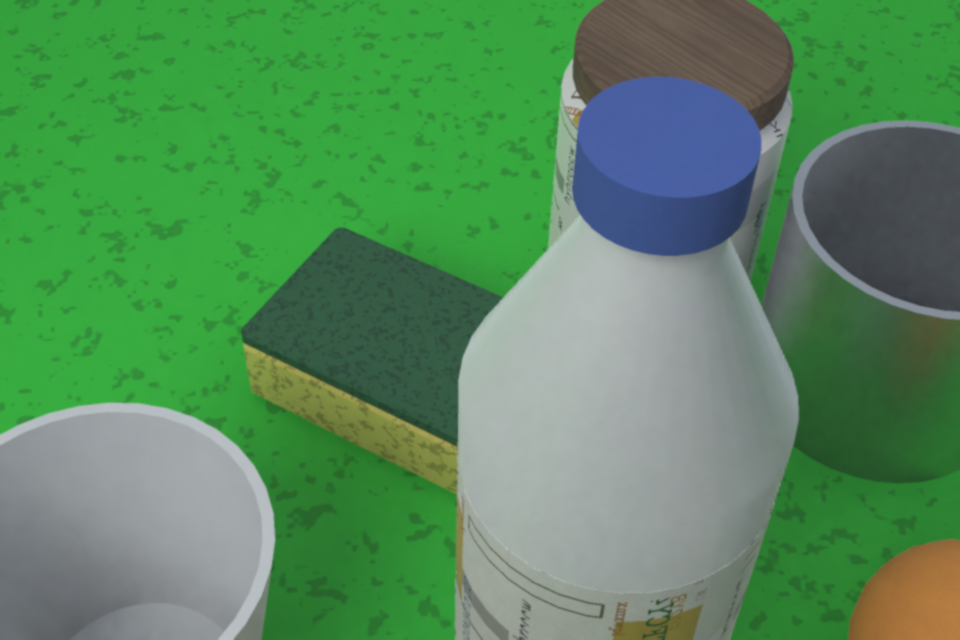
Does the bottle located at (627, 393) or the sponge located at (370, 350) sit farther from the camera?
sponge
Does the surface at (740, 620) or the surface at (637, 466) sit farther from the camera?
surface at (740, 620)
Does the surface at (165, 4) or the surface at (299, 371) sit farther from the camera?
surface at (165, 4)
Does the surface at (225, 469) or the surface at (97, 257) sit farther from the camera?
surface at (97, 257)
